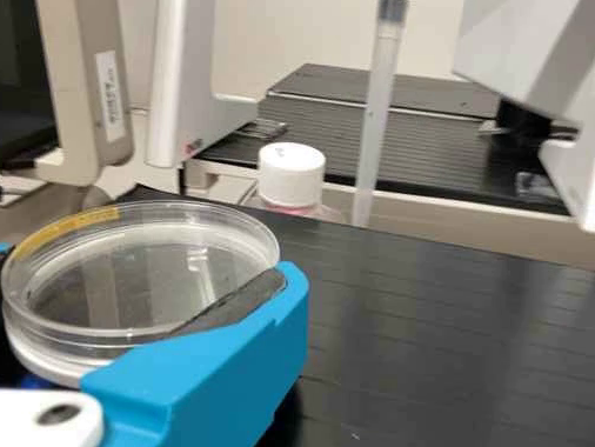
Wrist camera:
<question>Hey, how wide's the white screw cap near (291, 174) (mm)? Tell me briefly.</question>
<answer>For the white screw cap near (291, 174), the width is 38mm.</answer>
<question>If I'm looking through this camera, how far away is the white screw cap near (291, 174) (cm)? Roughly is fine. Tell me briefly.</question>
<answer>The distance between the lens and the white screw cap near (291, 174) is 30cm.</answer>
